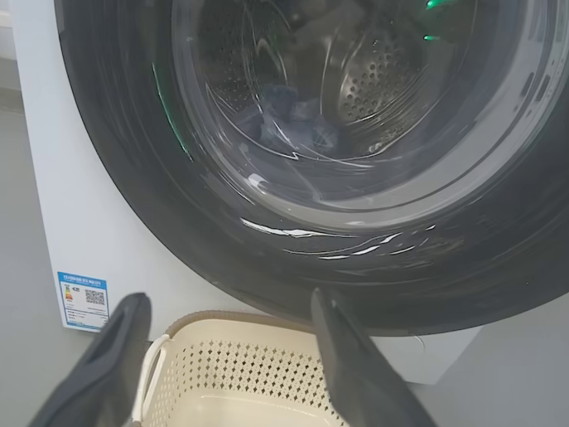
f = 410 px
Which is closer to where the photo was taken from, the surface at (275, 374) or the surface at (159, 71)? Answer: The surface at (159, 71)
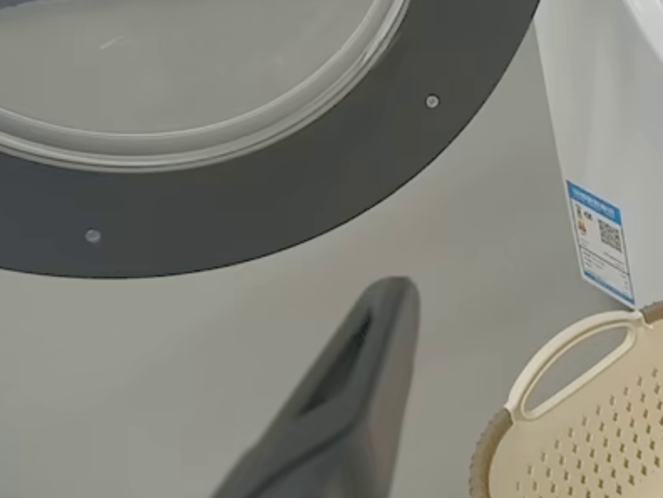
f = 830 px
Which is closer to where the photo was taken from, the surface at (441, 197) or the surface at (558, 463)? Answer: The surface at (558, 463)
